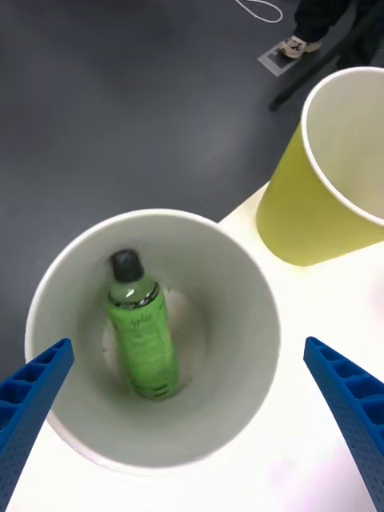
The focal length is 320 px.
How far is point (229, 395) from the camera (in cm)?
30.8
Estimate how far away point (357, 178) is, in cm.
49.5
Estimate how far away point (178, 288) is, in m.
0.47
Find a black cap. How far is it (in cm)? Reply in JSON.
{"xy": [126, 266], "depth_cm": 31.9}
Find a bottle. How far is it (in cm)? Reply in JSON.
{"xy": [138, 310], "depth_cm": 31.9}
